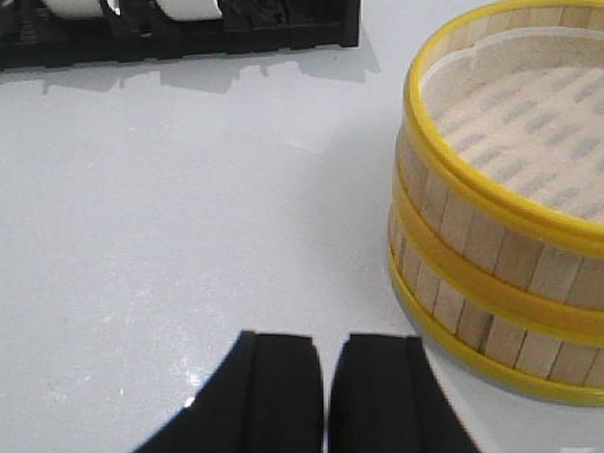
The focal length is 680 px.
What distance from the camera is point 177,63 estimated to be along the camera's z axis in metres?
0.61

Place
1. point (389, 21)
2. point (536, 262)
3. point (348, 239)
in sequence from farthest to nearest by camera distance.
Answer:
point (389, 21), point (348, 239), point (536, 262)

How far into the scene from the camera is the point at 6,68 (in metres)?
0.60

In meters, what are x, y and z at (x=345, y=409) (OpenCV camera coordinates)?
(0.006, 0.025, 0.094)

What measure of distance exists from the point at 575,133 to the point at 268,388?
34.6 cm

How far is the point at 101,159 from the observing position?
0.52m

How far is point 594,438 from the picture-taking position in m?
0.36

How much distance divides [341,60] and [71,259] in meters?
0.30

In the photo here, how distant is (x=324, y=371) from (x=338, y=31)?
1.138ft

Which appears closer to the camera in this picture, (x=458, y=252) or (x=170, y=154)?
(x=458, y=252)

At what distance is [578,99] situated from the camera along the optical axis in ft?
1.36

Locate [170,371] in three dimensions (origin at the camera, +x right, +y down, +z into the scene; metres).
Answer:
(-0.074, 0.082, 0.391)

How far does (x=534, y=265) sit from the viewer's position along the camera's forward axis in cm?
31.4

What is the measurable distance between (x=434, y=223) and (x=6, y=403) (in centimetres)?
25.0

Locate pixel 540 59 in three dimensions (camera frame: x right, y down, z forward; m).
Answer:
(0.154, -0.108, 0.438)

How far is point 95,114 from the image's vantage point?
1.839 ft

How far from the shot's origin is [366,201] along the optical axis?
1.604ft

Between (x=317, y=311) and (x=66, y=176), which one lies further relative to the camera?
(x=66, y=176)

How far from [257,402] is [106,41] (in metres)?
0.56

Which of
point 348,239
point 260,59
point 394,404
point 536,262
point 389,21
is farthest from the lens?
point 389,21

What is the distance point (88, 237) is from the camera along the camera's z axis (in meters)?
0.46

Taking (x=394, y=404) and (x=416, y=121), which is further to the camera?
(x=416, y=121)

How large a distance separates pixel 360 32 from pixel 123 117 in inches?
9.39
